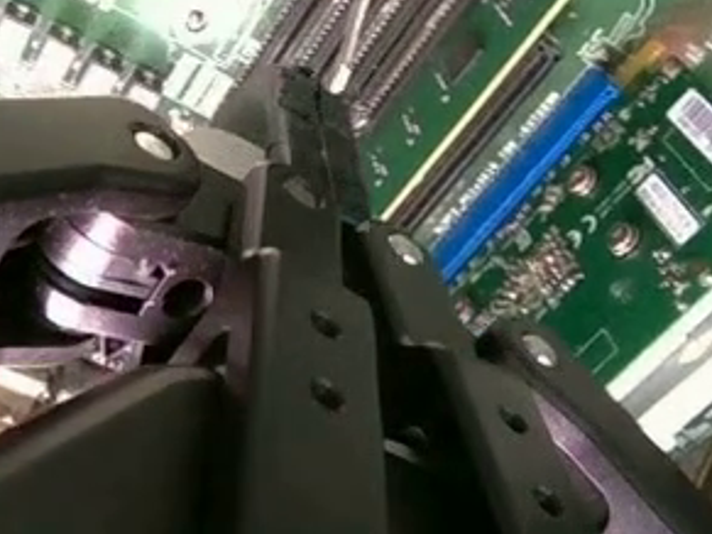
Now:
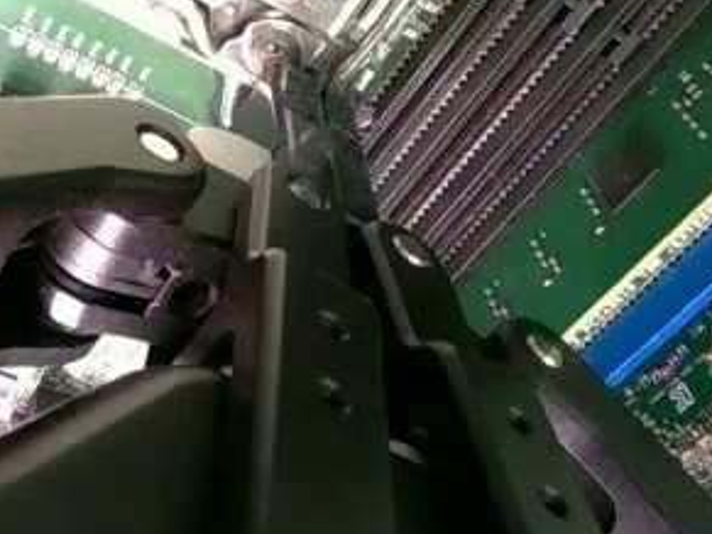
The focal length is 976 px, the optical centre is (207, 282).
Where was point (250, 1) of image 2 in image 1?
out of view
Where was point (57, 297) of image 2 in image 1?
moved
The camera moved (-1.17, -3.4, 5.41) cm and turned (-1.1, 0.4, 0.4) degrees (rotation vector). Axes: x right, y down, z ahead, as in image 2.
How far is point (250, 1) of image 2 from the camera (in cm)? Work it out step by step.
Same point in image 1: out of view, so can't triangulate
Depth ~ 13.7 cm
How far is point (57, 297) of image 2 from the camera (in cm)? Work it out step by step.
Same point in image 1: it moved, so can't triangulate
Depth ~ 11.8 cm
